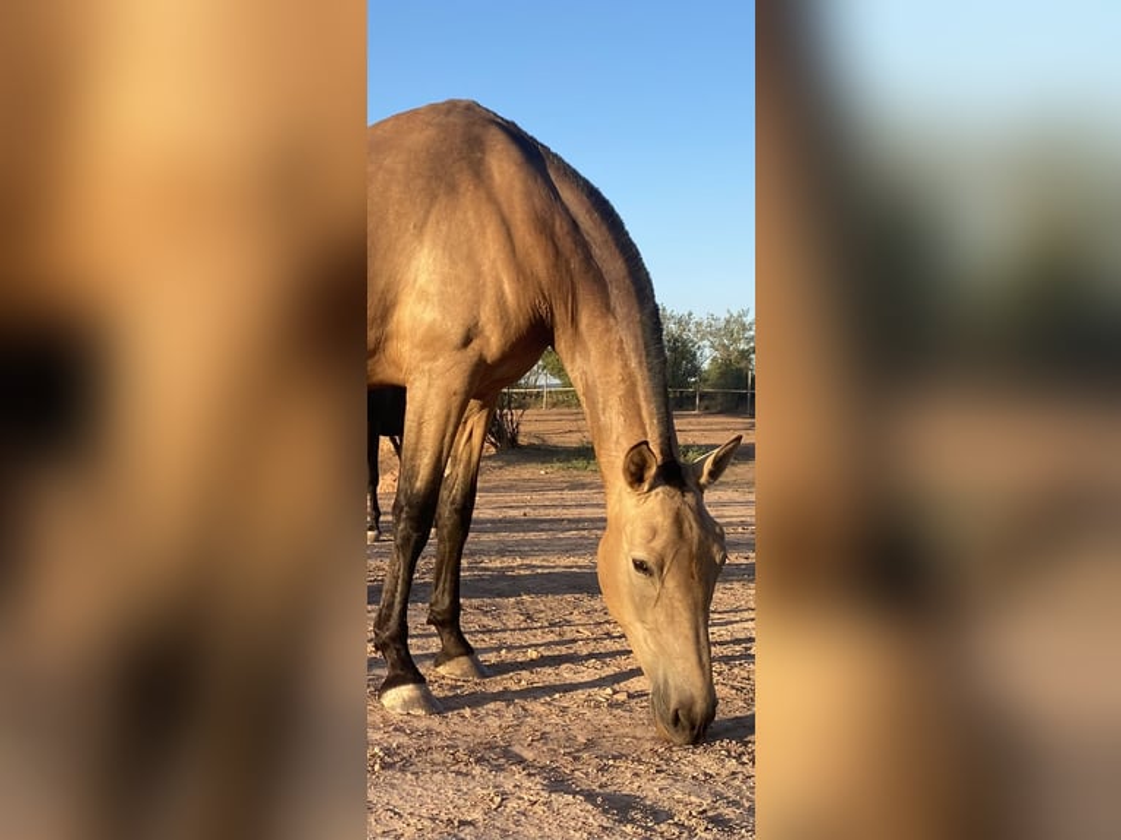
estimated depth of the grazing horse at column 485, row 330 - 3.64 meters
the grazing horse at column 485, row 330 measured width - 0.65 meters
